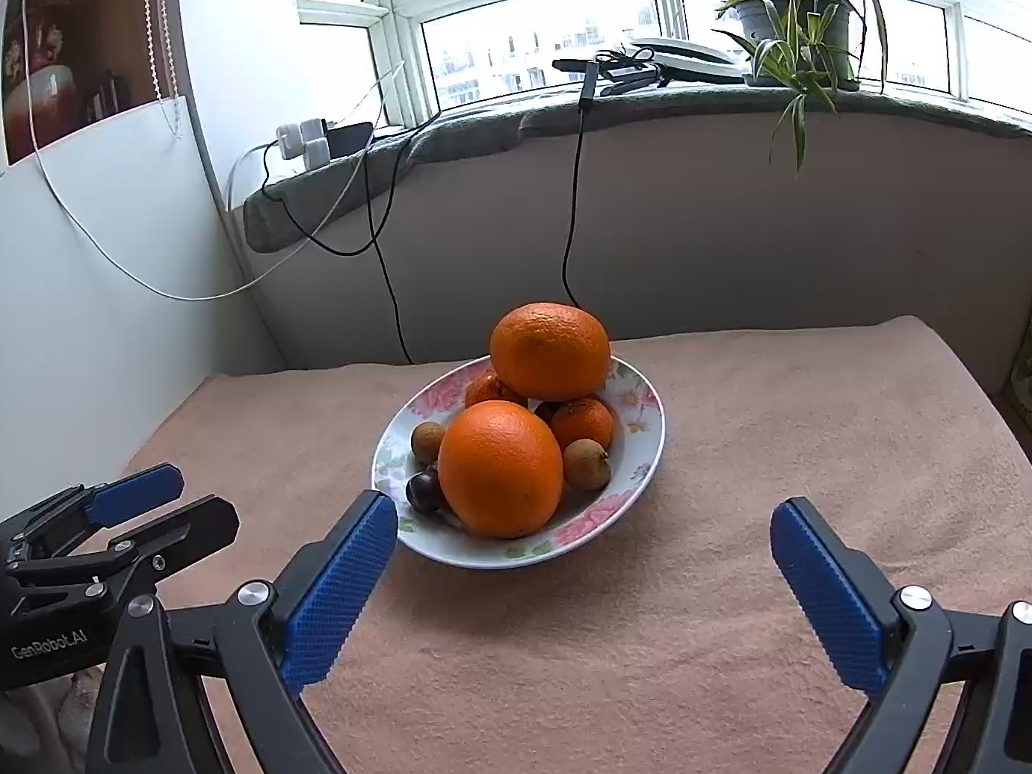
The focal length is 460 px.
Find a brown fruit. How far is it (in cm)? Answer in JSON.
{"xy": [587, 471], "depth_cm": 23.8}
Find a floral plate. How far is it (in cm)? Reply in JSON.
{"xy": [584, 515], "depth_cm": 22.4}
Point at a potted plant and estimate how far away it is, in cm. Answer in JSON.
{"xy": [791, 5], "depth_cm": 25.3}
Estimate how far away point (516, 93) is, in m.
1.094
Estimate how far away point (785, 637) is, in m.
0.164
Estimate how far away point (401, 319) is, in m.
0.545
